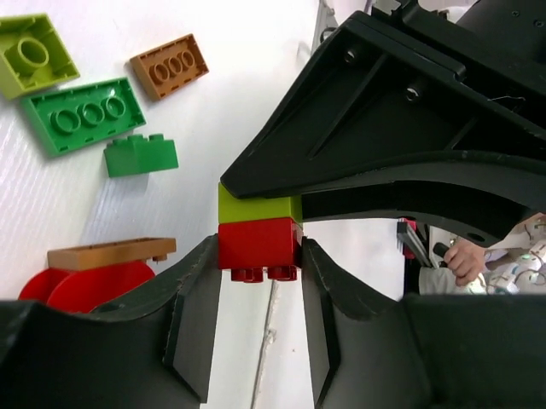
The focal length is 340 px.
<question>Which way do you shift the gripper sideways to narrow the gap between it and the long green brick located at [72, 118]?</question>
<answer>Left.</answer>
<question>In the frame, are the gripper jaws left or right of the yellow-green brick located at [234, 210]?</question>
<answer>Right.</answer>
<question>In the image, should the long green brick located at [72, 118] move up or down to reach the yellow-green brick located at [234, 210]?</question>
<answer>Down.</answer>
